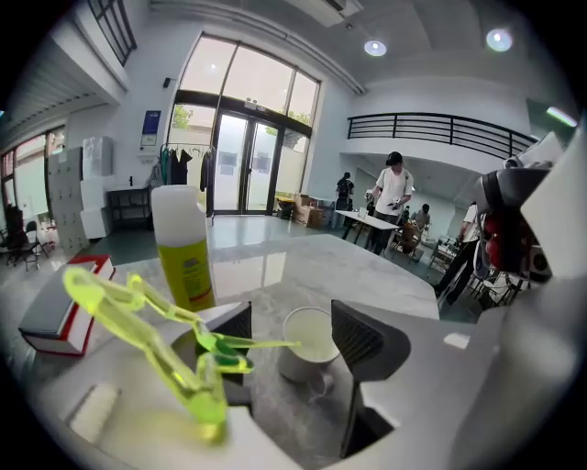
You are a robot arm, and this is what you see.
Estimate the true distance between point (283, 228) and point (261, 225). 1.6 feet
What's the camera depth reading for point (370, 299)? 1.1 feet
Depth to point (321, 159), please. 12.0 feet
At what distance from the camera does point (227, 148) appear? 8.4 feet
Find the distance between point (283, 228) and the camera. 10.0 feet
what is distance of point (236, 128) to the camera 8.1 feet
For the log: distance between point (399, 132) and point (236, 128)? 13.1 feet
